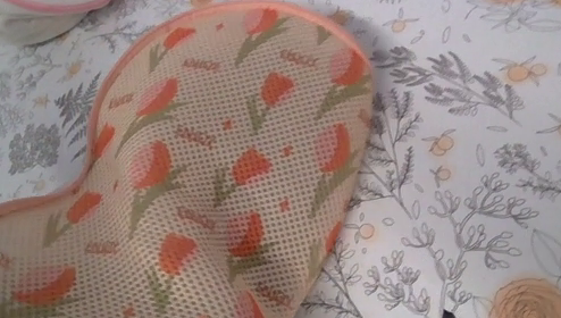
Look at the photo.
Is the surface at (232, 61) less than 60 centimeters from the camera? yes
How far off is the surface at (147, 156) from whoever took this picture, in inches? The camera is 10.5 inches from the surface at (147, 156).
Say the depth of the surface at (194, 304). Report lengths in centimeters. It's about 22.3 centimeters away.
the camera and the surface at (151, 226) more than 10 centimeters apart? yes
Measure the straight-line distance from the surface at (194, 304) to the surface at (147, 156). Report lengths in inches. Best guess: 3.4 inches.
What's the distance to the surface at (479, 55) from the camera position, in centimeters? Around 30.3 centimeters.
